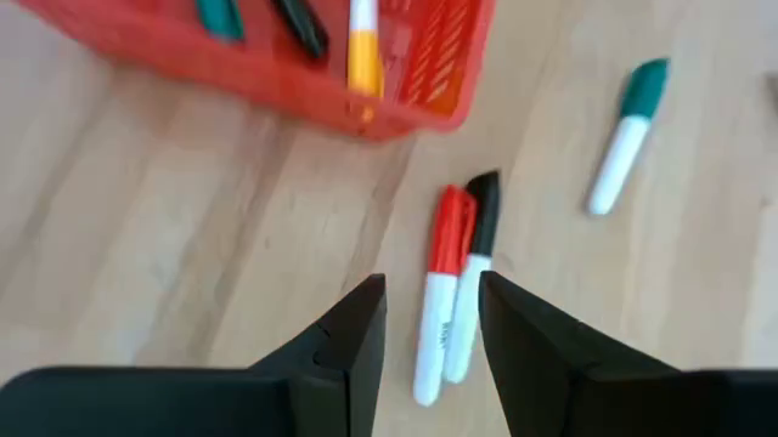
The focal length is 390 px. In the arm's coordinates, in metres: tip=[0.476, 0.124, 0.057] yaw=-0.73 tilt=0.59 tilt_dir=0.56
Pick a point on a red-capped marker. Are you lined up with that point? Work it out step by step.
Red-capped marker: at (455, 220)
Where the gripper would land: (393, 291)
Offset right in the image ~ 0.023 m
Offset up in the image ~ 0.028 m
Image right, in the arm's axes = (cos(yaw), sin(yaw)) = (cos(-0.73), sin(-0.73)) = (0.745, -0.667)
Image up, in the arm's axes = (-sin(yaw), cos(yaw)) = (0.667, 0.745)
Move = offset right * image right + offset up * image up = 0.023 * (0.745, -0.667) + 0.028 * (0.667, 0.745) = (0.036, 0.006) m
Target = tip + move = (0.476, 0.124) + (0.036, 0.006) = (0.512, 0.130) m
Distance to move = sqrt(0.036**2 + 0.006**2) = 0.036 m
Lined up (within 0.02 m)? 0.036 >= 0.02, so no
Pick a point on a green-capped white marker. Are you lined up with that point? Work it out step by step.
Green-capped white marker: at (649, 77)
Where the gripper would land: (393, 291)
Offset right in the image ~ 0.125 m
Offset up in the image ~ 0.103 m
Image right, in the arm's axes = (cos(yaw), sin(yaw)) = (cos(-0.73), sin(-0.73)) = (0.745, -0.667)
Image up, in the arm's axes = (-sin(yaw), cos(yaw)) = (0.667, 0.745)
Move = offset right * image right + offset up * image up = 0.125 * (0.745, -0.667) + 0.103 * (0.667, 0.745) = (0.162, -0.007) m
Target = tip + move = (0.476, 0.124) + (0.162, -0.007) = (0.638, 0.117) m
Distance to move = sqrt(0.162**2 + (-0.007)**2) = 0.162 m
Lined up (within 0.02 m)? 0.162 >= 0.02, so no
